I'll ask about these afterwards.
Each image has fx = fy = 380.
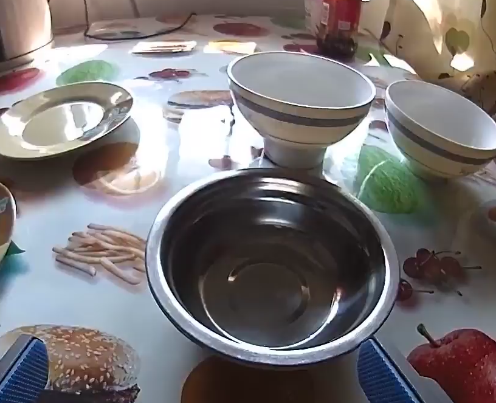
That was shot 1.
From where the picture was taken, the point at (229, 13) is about 70.9 centimetres away.
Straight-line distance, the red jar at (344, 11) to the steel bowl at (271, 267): 43.2 centimetres.
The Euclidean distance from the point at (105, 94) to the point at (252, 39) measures 29.8 centimetres.
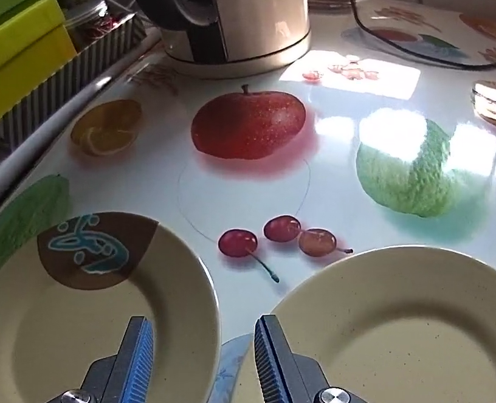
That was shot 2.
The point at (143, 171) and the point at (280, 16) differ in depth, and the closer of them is the point at (143, 171).
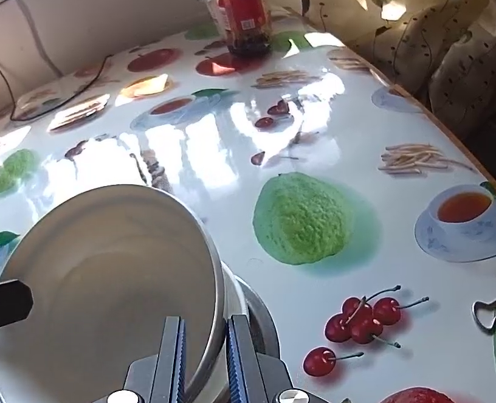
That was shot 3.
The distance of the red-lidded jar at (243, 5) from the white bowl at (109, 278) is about 41.2 centimetres.
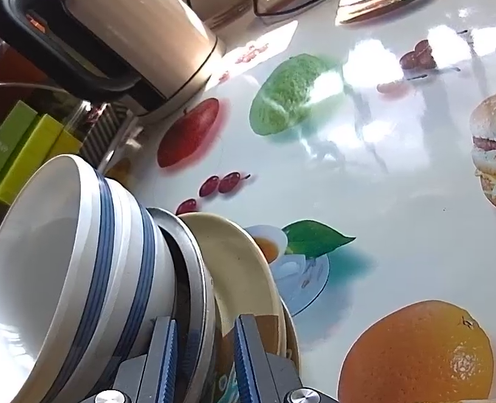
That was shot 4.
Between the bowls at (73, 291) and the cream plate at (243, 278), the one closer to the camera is the bowls.
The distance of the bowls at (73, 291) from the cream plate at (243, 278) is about 8.0 centimetres.
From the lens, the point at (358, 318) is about 15.3 centimetres away.
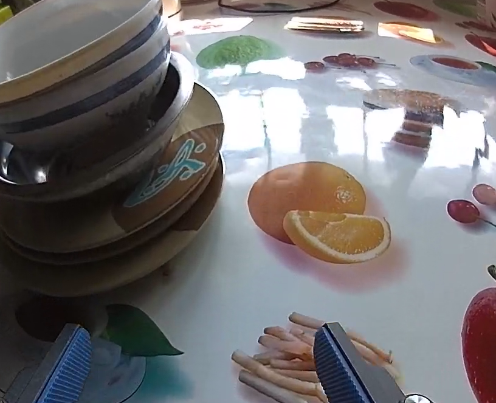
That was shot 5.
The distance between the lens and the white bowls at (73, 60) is 12.3 centimetres.
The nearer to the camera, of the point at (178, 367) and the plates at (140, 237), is the point at (178, 367).
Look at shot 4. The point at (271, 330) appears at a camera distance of 13.9 centimetres.
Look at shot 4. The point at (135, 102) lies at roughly 41.0 centimetres from the camera.
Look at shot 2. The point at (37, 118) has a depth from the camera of 32.0 centimetres.
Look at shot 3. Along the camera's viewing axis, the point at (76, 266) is 16.0 centimetres out.
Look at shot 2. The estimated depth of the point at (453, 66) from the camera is 29.0 centimetres.
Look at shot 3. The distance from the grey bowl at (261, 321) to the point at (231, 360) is 7.7 centimetres.
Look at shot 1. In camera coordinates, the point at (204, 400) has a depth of 15.9 centimetres.
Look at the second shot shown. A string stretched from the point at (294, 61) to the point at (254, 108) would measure 7.8 centimetres.
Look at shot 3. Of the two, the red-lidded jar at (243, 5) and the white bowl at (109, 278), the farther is the red-lidded jar.
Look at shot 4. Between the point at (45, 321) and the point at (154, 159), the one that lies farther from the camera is the point at (154, 159).
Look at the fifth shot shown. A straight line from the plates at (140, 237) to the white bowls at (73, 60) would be 8.5 centimetres long.
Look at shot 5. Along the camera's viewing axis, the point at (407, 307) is 15.1 centimetres out.
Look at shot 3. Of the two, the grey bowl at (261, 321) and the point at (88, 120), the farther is the point at (88, 120).
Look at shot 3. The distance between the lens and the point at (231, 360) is 9.8 centimetres.
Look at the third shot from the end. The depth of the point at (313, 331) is 21.0 centimetres.
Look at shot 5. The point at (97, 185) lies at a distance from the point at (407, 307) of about 14.6 centimetres.
